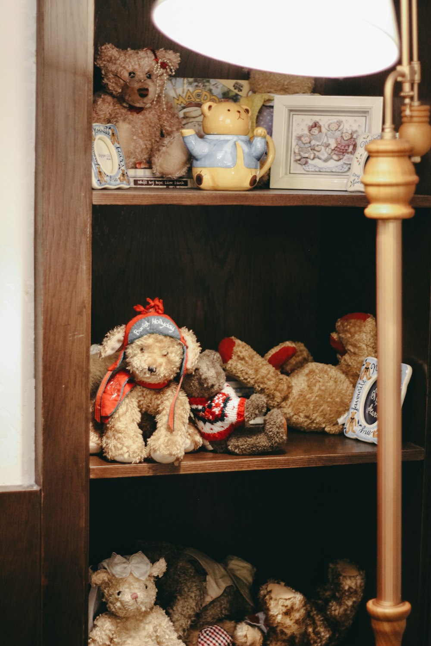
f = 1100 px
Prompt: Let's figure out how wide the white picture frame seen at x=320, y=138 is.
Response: 0.19 m

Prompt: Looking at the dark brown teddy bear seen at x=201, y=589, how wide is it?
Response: 0.18 m

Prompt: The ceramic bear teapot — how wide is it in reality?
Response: 0.15 m

